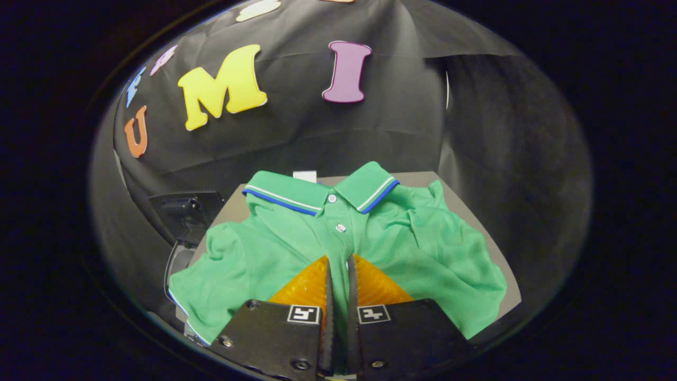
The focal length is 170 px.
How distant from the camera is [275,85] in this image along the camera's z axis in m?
0.415

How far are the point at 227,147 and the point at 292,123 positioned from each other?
10.73 inches

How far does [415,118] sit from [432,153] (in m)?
0.177

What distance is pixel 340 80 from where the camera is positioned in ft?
1.443

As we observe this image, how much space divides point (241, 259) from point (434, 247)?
18.7 centimetres

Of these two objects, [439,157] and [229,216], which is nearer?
[229,216]

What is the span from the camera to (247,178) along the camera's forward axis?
603 mm

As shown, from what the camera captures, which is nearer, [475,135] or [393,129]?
[475,135]

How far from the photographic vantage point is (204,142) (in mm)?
466

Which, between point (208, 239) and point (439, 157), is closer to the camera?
point (208, 239)

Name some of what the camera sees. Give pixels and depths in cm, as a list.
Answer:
- green polo shirt (338,233): 16.7 cm

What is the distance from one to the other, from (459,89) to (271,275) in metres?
0.681

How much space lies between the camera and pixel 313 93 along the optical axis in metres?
0.459

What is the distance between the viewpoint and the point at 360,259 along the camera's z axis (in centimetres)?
12.8

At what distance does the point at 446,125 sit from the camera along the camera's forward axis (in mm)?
493

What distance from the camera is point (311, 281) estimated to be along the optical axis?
97 millimetres

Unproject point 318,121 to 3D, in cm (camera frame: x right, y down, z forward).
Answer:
(-8.4, -27.7, 52.9)

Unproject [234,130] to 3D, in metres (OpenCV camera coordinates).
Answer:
(-0.392, -0.253, 0.478)
